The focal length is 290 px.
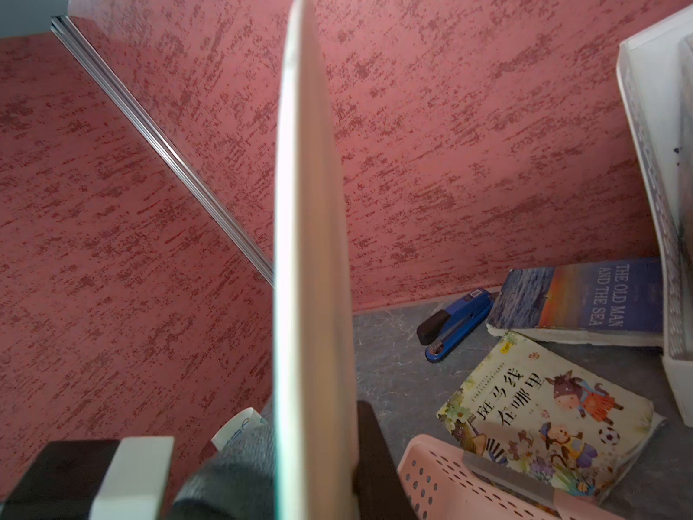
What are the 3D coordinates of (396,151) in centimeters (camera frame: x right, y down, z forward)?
(8.7, -17.7, 50.7)

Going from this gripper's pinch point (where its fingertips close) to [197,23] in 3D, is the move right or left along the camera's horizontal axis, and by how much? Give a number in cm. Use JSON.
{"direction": "left", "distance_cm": 27.5}

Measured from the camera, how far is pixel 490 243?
540 millimetres

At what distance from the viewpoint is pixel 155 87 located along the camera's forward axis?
25.96 inches

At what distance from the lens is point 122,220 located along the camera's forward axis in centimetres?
67.0

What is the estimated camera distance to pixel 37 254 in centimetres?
55.9

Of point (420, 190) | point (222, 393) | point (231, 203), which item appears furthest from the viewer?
point (231, 203)

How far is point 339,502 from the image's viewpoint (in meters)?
0.061

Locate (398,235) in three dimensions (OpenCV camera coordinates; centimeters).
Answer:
(11.0, -4.9, 61.8)

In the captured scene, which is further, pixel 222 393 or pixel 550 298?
pixel 222 393

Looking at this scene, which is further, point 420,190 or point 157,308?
point 157,308

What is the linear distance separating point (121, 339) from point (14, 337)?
0.519ft

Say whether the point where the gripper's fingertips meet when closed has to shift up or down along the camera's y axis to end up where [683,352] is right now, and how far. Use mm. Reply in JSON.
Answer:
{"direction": "down", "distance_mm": 29}

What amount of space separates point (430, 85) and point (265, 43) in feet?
0.947

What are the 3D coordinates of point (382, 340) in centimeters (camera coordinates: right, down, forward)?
(7.9, 16.7, 65.5)

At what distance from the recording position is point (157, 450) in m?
0.121

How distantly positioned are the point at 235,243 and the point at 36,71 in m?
0.543

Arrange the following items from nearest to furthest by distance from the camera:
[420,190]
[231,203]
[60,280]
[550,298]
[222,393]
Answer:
[550,298]
[420,190]
[60,280]
[222,393]
[231,203]

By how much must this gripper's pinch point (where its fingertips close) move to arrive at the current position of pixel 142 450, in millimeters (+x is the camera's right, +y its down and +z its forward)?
(-87, 23, 23)

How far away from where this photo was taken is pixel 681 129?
0.325 meters

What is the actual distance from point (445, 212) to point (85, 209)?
2.495ft

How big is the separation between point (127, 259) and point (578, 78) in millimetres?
869

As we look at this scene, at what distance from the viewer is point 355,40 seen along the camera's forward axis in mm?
427

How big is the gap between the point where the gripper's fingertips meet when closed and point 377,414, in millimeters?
463

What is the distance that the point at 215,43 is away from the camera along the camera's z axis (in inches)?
20.71

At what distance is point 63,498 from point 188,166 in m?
0.819

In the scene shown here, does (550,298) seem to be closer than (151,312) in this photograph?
Yes
